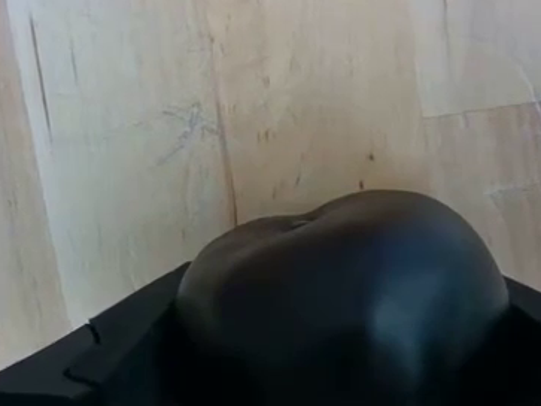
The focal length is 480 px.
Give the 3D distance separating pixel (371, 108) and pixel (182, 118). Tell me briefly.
42 millimeters

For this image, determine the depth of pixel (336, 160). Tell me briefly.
Approximately 106 millimeters.

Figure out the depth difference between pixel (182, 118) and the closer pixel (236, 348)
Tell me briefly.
42 millimeters.

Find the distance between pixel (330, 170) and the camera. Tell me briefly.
I'd estimate 106 millimeters.

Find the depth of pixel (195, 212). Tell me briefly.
Approximately 112 millimeters.

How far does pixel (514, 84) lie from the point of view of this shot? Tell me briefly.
I'd estimate 99 millimeters.

